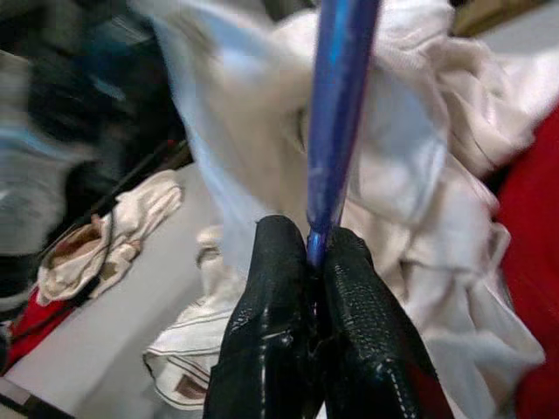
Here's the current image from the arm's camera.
**How far would I have to move to get from the spot at <339, 265> to the blue bar seen at <335, 122> in a straight line in cm? Roughly is fine. Write numbers in words.**
Three centimetres

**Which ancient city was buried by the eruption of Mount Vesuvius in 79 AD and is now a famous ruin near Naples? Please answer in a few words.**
Pompeii

**What depth does the camera see the blue bar seen at <335, 122> at in cm? Roughly is fine. Write numbers in words.**
Six centimetres

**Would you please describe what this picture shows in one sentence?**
Two black gripper fingers meet at the end of a shiny blue-purple bar, with crumpled whitish cloth behind them, red material at the right, and a grey surface with more cloth at the left.

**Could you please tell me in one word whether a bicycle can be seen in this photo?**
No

**Depth estimate for the spot at <272, 292>, please. (in cm) Roughly is fine. Write numbers in words.**
Six centimetres

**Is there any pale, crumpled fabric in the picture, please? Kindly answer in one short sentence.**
Yes, there is pale, crumpled fabric in the picture.

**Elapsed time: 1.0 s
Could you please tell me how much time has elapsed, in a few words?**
1.0 seconds

